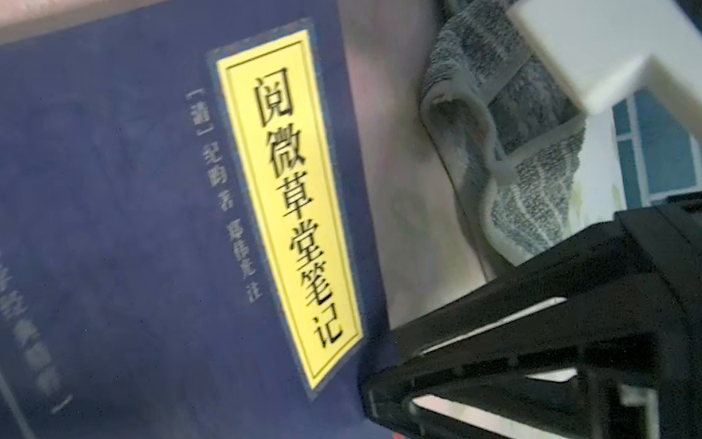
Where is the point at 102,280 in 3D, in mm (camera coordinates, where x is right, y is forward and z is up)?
(-51, 92, -12)

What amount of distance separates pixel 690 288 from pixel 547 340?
0.098ft

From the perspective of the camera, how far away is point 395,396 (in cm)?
16.9

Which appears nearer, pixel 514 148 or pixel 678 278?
pixel 678 278

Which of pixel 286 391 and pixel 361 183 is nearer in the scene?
pixel 286 391

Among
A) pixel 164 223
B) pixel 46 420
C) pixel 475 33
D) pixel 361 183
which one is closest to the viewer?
pixel 46 420

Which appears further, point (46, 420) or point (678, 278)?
point (678, 278)

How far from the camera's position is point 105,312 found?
92mm

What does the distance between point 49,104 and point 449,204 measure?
199mm

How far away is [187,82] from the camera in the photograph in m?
0.114

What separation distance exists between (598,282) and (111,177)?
143 mm

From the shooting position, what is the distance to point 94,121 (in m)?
0.094

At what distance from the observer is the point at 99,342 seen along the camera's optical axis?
0.296 ft

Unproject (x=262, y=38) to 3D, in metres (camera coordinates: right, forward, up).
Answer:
(-0.025, 0.135, 0.045)

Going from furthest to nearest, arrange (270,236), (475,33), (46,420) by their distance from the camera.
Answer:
(475,33) → (270,236) → (46,420)

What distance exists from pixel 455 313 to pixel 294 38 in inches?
3.82

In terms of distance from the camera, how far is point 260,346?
13.1cm

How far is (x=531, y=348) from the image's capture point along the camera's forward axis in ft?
0.497

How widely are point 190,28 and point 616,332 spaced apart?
0.395 ft

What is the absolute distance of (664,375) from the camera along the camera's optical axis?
133mm

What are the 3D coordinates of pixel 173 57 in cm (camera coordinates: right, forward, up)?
(-4.2, 11.1, 3.5)

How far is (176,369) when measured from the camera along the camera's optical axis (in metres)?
0.107

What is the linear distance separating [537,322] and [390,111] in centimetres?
10.0
